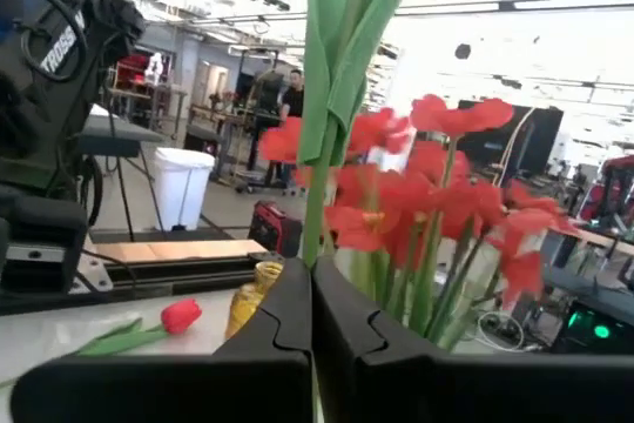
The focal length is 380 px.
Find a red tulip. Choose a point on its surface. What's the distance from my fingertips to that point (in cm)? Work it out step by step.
Where the fingertips would meet: at (309, 277), depth: about 10.9 cm
Red tulip: at (180, 315), depth: about 43.2 cm
Ahead = object depth - fingertip depth = 43.2 - 10.9 = 32.3 cm
Right of the fingertips: about -11.6 cm
Down from the fingertips: about 9.9 cm
Total distance = sqrt(ahead^2 + right^2 + down^2) = sqrt(32.3^2 + (-11.6)^2 + 9.9^2) = 35.7 cm
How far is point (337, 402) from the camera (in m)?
0.07
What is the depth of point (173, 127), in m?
4.63
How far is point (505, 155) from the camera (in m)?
2.54
